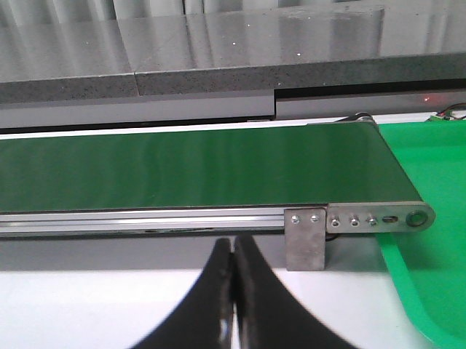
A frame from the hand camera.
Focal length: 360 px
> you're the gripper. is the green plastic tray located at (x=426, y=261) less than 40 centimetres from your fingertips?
Yes.
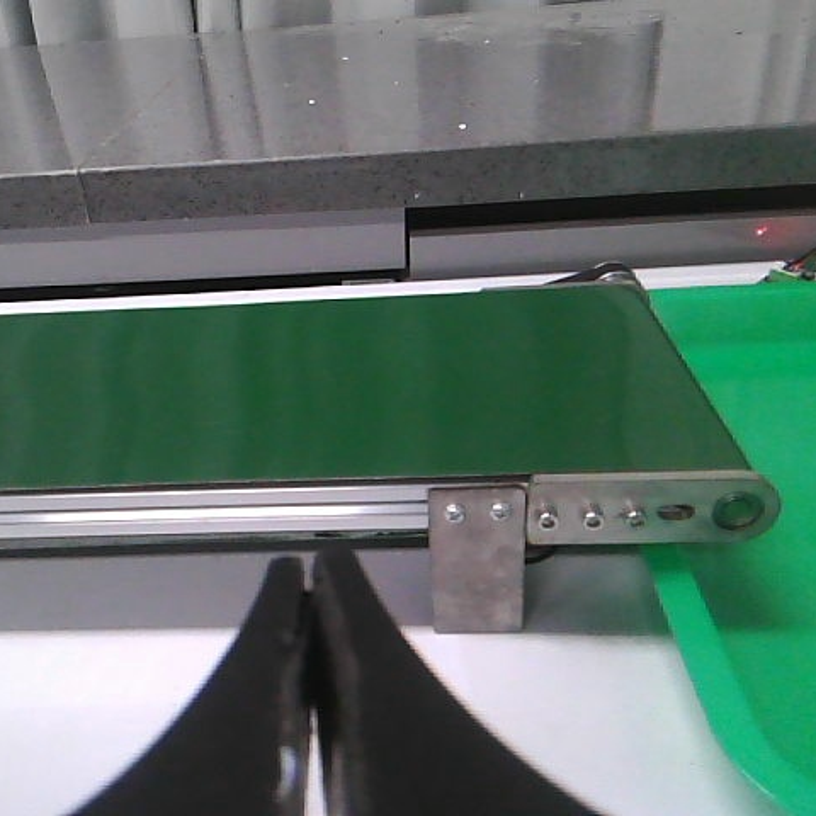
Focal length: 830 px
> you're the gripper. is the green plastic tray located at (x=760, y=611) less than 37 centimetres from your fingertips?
Yes.
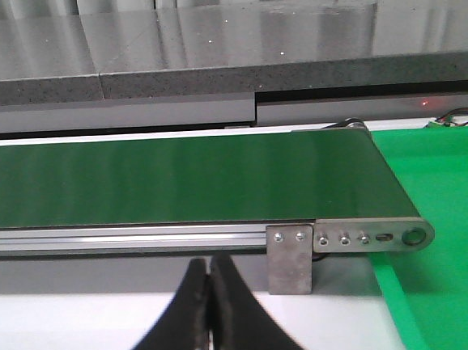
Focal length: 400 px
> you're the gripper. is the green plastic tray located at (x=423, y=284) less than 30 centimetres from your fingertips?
Yes.
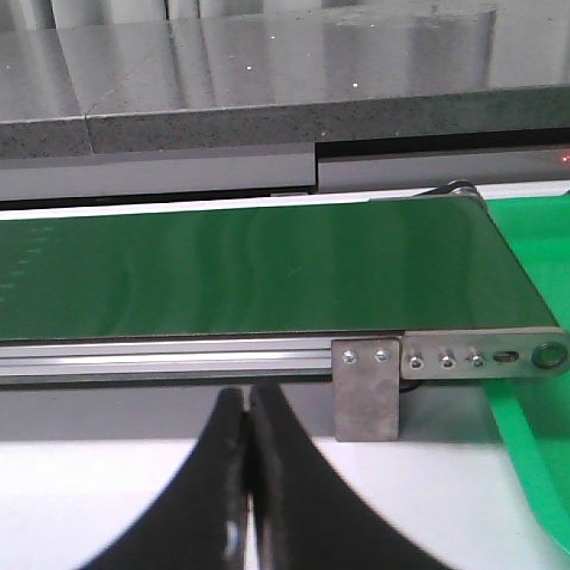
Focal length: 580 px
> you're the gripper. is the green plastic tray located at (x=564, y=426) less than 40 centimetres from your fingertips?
Yes.
